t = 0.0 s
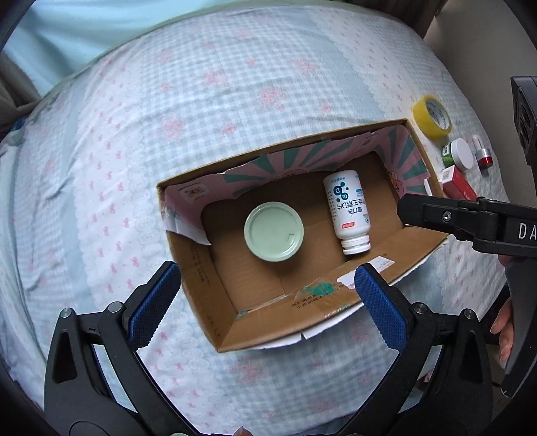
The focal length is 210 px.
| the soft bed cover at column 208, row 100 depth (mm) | 301 |
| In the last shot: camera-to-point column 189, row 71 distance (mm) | 311 |
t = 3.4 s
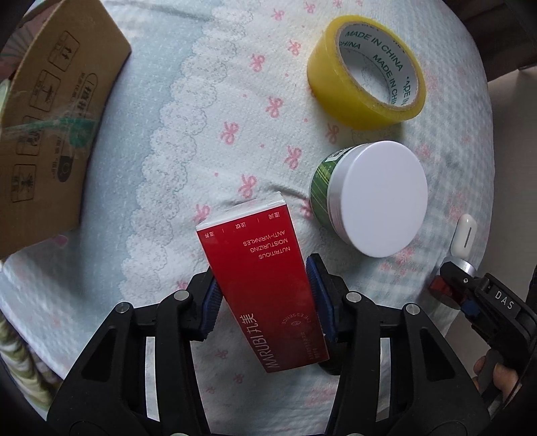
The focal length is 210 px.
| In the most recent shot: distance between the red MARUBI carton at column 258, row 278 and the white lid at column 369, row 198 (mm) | 68 |
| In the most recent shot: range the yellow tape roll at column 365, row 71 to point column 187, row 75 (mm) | 150 |
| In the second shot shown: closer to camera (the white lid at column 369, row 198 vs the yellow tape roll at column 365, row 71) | white lid |
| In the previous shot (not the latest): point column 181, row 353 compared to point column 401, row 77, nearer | point column 181, row 353 |
